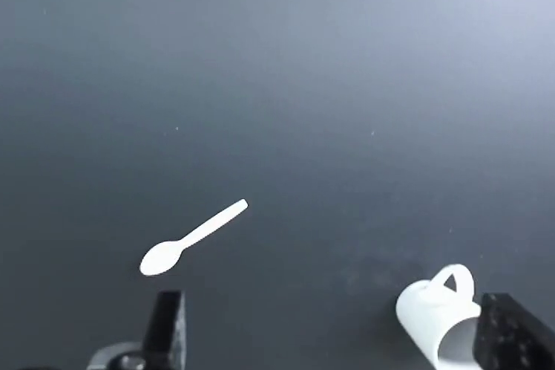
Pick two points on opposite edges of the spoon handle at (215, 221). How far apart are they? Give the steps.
Real size ≈ 9.4 cm
Edge pixels: (180, 245), (246, 201)
Size in pixels = sqrt((246 - 180)^2 + (245 - 201)^2) = 79 px
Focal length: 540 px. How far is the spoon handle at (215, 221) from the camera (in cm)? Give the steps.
Distance from the camera = focal length * real size / size in pixels = 540 * 9.4 / 79 = 64.3 cm
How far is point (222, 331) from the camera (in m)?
0.682
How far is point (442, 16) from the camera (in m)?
0.605
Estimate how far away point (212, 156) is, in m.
0.622
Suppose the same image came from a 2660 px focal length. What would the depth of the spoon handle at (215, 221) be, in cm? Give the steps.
Distance from the camera = focal length * real size / size in pixels = 2660 * 9.4 / 79 = 316.5 cm
